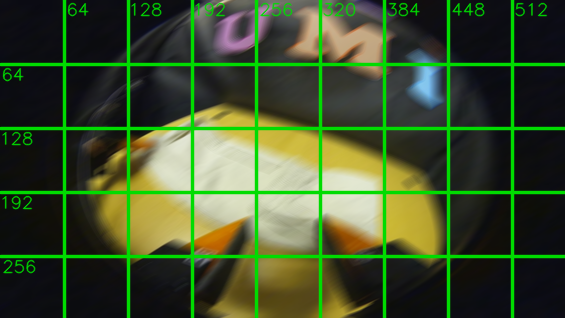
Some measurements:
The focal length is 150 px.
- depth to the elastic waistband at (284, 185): 23.4 centimetres
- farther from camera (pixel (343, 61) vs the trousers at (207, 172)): Pixel (343, 61)
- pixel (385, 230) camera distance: 21.7 centimetres
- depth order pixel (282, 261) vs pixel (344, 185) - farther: Pixel (344, 185)
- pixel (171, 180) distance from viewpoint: 22.9 centimetres
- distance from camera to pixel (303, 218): 18.8 centimetres
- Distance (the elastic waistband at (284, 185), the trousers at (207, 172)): 16.7 centimetres
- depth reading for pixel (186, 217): 18.2 centimetres
